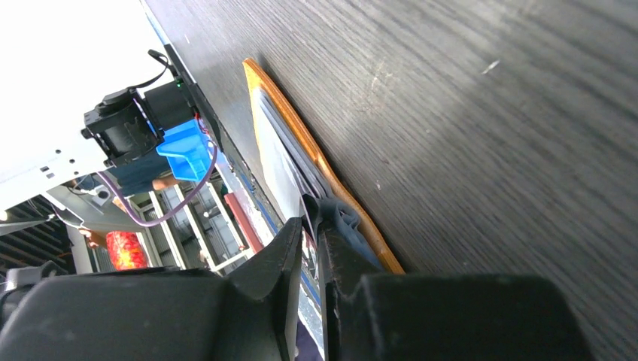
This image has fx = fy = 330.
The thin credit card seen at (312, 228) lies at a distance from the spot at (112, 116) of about 15.7 in.
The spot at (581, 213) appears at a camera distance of 1.8 in.
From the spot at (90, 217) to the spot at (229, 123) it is 28.8 in.
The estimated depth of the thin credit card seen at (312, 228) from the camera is 5.3 in.
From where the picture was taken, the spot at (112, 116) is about 16.4 in away.
